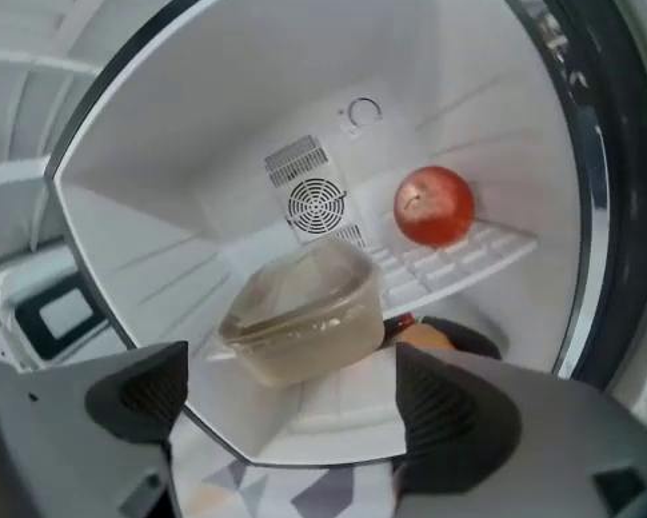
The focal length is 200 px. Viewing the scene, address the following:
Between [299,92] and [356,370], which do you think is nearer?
[299,92]

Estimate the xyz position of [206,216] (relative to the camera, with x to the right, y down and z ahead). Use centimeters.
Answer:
(-19.1, -6.9, 29.0)

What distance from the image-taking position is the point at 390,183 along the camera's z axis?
28.0 cm

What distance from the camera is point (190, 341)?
0.617ft

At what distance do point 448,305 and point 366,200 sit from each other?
21.6cm

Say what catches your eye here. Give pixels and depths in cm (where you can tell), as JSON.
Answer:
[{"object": "red round fruit", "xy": [434, 206], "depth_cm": 17.4}, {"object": "container", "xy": [307, 313]}]

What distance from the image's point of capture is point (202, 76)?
0.353 feet

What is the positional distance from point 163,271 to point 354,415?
11.81 inches

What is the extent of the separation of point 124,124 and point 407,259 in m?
0.298

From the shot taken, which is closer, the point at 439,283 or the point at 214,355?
the point at 439,283

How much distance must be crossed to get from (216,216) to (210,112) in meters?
0.171

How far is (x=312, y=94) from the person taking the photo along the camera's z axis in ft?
0.737

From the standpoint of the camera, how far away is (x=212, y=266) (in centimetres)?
27.4

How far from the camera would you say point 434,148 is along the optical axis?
0.741 ft

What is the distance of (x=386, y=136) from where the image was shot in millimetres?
258

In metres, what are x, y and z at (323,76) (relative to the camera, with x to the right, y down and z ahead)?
(0.009, -0.224, 0.198)

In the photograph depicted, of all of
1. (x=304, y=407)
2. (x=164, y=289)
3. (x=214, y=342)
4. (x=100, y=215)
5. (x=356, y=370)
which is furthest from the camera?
(x=356, y=370)

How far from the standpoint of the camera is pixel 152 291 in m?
0.162
